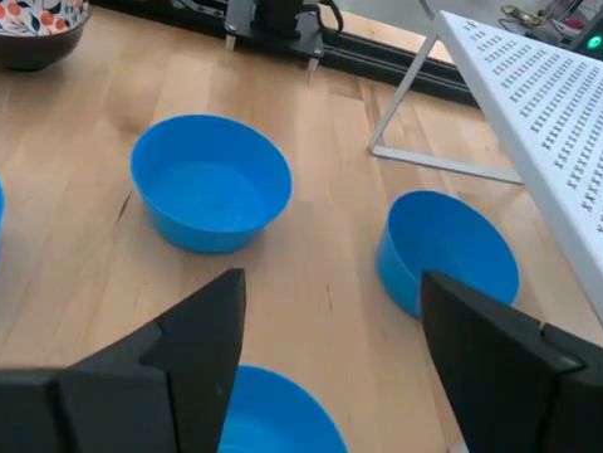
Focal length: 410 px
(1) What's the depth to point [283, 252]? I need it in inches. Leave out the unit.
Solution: 14.3
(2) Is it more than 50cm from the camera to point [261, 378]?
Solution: no
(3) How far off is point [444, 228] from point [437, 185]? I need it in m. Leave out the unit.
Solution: 0.117
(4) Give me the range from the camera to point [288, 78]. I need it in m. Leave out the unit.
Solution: 0.586
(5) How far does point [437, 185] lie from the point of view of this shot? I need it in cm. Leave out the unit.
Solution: 51.9
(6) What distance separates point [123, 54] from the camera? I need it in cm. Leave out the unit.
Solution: 50.2
